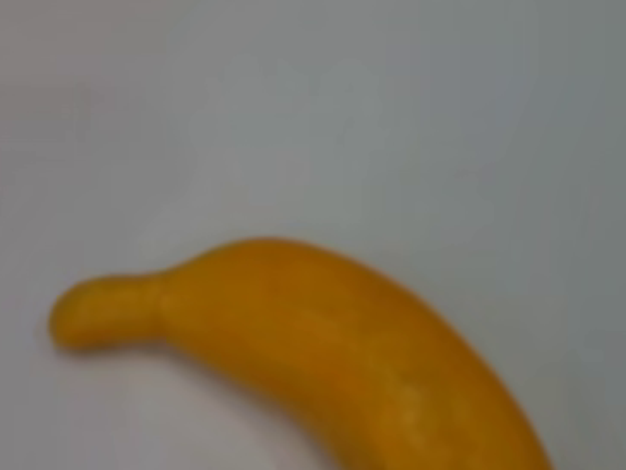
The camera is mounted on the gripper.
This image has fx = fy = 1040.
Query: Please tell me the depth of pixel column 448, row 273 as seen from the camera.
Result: 295 mm
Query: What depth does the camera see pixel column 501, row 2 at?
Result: 328 mm
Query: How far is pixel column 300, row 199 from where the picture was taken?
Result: 301 mm
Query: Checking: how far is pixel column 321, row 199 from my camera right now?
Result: 301 mm
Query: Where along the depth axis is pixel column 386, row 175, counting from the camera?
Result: 304 mm
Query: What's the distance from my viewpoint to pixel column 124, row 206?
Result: 300 mm
